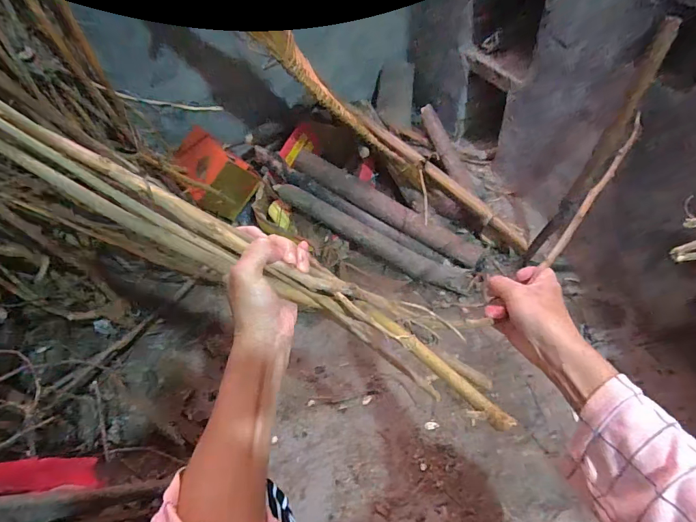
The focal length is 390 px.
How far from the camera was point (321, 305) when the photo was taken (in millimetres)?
382

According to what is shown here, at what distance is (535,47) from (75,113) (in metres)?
1.03

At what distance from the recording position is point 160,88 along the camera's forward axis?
1.15m

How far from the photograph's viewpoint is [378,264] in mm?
1126

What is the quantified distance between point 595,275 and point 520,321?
71.4 cm

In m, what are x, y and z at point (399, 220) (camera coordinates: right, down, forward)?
(0.142, -0.114, 1.110)

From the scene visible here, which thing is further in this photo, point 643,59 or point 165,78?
point 165,78

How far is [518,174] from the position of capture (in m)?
1.14

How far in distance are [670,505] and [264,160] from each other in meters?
1.09

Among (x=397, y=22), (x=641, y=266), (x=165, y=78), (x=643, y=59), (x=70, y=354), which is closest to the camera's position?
(x=643, y=59)

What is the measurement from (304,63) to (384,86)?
47.6 cm

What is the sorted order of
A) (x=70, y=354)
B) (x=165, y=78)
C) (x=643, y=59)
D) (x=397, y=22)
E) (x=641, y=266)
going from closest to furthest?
1. (x=643, y=59)
2. (x=641, y=266)
3. (x=70, y=354)
4. (x=165, y=78)
5. (x=397, y=22)

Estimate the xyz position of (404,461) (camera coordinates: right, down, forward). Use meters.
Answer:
(0.115, 0.416, 0.823)

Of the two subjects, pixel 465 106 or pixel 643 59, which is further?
pixel 465 106

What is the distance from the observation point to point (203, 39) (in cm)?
115.6

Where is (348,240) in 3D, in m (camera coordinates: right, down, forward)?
(-0.003, -0.060, 1.143)

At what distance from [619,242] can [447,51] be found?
74.6cm

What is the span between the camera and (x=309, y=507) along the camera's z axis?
78.4 centimetres

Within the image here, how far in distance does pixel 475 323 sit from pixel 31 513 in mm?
605

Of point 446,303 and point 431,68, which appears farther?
point 431,68

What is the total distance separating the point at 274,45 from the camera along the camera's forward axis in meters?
0.89

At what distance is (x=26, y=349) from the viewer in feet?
2.94

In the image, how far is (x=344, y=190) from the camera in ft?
3.76
